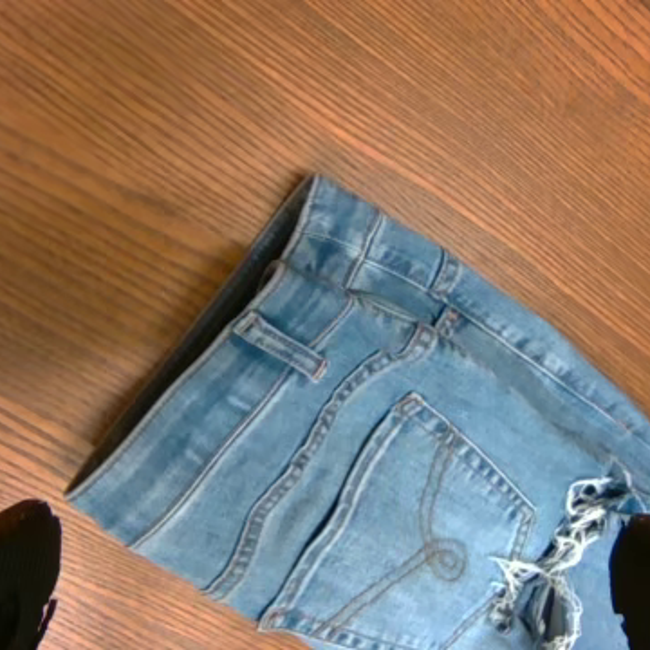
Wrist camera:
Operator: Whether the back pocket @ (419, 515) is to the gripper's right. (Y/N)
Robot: Y
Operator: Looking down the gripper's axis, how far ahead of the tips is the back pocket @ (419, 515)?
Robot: 17.9 cm
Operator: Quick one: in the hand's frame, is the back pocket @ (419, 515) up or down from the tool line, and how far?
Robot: 16.8 cm down
